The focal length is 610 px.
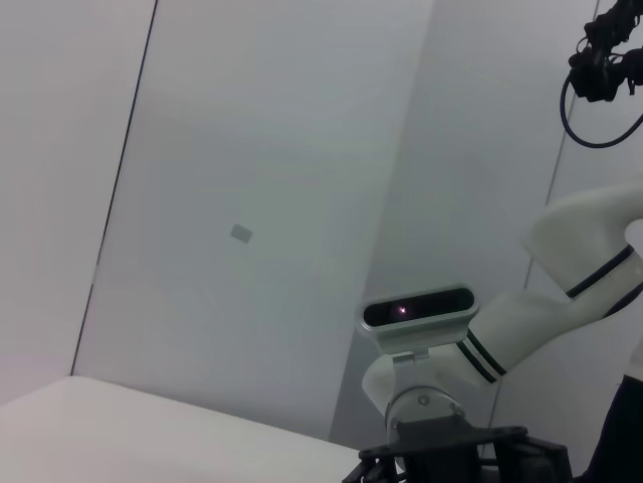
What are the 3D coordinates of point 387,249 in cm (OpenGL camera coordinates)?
(17.0, -1.1, -143.2)

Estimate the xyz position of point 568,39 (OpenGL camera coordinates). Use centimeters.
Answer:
(59.0, 47.6, -144.0)

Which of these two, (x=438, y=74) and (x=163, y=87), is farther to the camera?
(x=438, y=74)

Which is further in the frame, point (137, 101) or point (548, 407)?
point (548, 407)

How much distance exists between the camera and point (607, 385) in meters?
1.42

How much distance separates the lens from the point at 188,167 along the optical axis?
88.2 cm

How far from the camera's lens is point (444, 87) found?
4.702ft

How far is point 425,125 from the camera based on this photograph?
1434 millimetres

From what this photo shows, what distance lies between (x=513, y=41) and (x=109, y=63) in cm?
99.9

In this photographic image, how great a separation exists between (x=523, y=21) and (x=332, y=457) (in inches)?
44.19

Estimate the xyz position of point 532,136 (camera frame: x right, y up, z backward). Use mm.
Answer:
(509, 252, -1441)

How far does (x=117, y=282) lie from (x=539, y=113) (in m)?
1.05

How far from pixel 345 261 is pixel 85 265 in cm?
36.1

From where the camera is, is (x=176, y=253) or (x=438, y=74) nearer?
(x=176, y=253)

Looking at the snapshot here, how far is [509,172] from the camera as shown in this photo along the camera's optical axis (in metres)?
1.44

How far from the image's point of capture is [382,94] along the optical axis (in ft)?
2.93

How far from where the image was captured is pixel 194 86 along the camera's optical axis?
882 millimetres

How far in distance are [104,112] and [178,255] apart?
21.7cm

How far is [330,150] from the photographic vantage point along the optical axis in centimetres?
89.0

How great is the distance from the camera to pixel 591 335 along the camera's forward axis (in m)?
1.44

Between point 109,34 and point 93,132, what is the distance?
0.406 ft
